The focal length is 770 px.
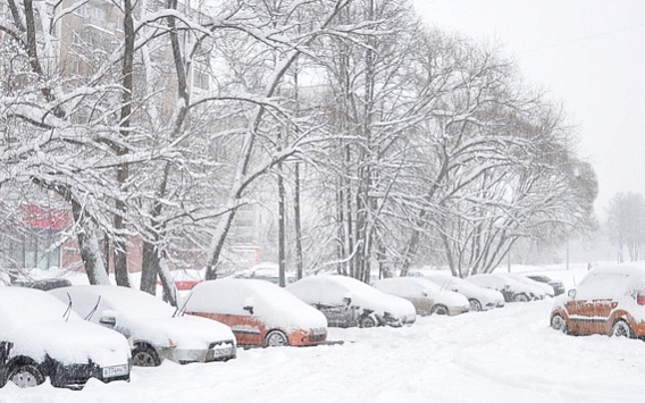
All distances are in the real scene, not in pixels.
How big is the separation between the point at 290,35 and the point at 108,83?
27.0 ft

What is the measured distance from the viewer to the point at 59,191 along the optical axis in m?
15.7

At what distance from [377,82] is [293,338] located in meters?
19.5

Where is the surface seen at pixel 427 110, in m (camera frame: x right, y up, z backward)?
(4.50, 3.89, -33.03)

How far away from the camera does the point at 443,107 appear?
3678cm

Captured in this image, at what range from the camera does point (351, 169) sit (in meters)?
28.0

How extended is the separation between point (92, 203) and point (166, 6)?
1066cm

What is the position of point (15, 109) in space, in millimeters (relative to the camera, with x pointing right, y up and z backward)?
(-5350, 1602, -13445)

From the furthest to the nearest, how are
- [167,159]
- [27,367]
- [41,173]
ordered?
1. [167,159]
2. [41,173]
3. [27,367]

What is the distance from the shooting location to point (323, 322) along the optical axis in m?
16.3

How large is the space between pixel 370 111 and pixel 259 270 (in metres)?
16.1

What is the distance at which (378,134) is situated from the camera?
105 ft

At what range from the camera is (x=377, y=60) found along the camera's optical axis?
104 feet

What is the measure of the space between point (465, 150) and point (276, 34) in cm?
1849

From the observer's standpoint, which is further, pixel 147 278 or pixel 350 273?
pixel 350 273

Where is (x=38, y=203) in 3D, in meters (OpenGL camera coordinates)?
(-7.46, -0.06, -20.21)

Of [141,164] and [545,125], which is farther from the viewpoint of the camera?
[545,125]

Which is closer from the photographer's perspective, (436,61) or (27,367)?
(27,367)

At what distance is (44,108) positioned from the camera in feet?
44.3

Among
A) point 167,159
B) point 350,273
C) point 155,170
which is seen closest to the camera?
point 167,159

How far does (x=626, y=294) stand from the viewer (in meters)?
17.0

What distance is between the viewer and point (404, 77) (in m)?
33.1

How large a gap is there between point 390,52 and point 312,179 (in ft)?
20.4
